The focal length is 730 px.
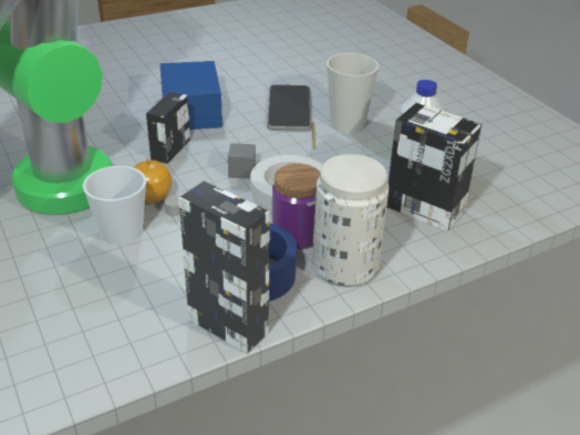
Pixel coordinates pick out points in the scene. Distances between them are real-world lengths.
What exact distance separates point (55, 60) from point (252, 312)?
1.307 feet

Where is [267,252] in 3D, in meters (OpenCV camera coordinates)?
(-0.024, 0.037, 0.775)

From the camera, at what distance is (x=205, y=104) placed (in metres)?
1.187

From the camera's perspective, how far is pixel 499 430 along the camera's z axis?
159.0cm

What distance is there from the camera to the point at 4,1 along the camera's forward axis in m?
0.808

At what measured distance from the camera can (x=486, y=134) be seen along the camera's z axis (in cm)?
122.5

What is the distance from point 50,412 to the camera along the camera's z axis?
0.763 m

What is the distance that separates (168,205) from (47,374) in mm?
299

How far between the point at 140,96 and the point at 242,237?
65.4cm

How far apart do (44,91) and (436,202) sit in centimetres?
52.8

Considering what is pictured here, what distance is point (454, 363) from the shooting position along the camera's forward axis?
1.738 m

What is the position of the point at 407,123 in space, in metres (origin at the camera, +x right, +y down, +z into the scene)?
(0.156, -0.124, 0.958)

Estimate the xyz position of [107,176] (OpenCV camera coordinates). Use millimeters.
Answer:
(-241, -55, 979)

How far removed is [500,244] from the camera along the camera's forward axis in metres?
0.992

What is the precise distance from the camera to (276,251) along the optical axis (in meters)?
0.946

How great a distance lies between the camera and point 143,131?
1205 millimetres
